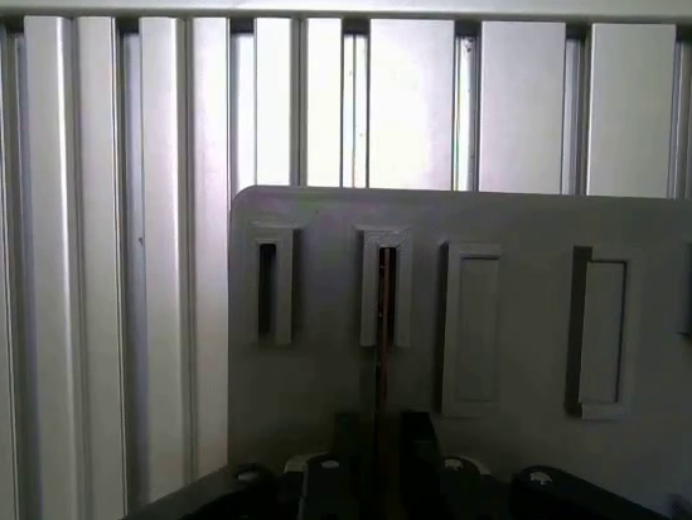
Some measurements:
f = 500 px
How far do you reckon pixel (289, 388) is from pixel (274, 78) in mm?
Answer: distance from pixel (289, 388) to pixel (274, 78) is roughly 107 millimeters
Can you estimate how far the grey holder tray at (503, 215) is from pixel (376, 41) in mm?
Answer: The 3D distance between pixel (376, 41) and the grey holder tray at (503, 215) comes to 74 millimeters.
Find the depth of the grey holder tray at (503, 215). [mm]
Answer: From the lens, the grey holder tray at (503, 215) is about 170 millimeters away.
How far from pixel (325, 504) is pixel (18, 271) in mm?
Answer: Measured in 3D, the distance from pixel (18, 271) to pixel (325, 504) is 147 millimeters.
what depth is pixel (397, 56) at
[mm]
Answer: In camera coordinates, pixel (397, 56) has a depth of 175 millimeters.
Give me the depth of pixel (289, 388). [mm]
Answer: The picture puts pixel (289, 388) at a depth of 170 millimeters.
